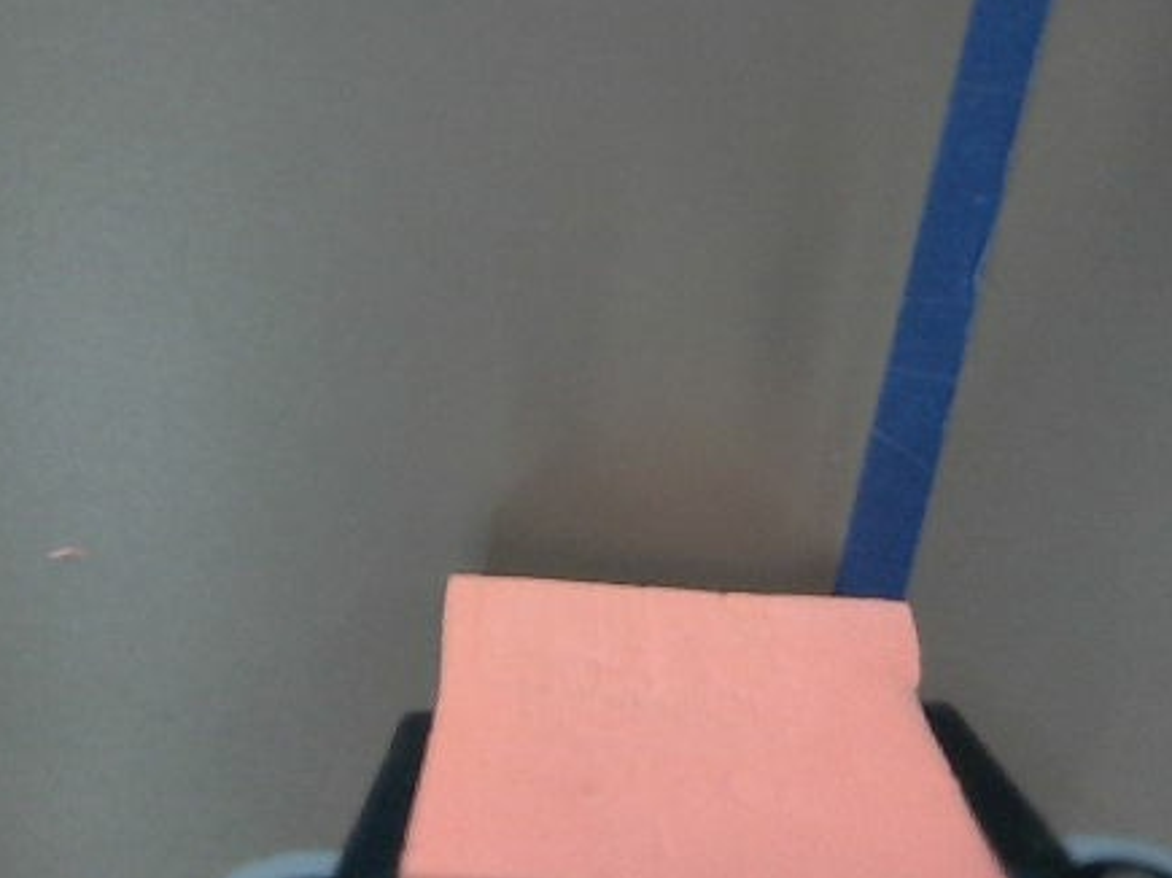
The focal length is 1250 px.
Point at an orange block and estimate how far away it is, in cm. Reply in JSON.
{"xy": [674, 777], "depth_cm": 11.4}
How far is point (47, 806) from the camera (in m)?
0.18
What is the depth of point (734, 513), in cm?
17.1
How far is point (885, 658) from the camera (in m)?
0.14
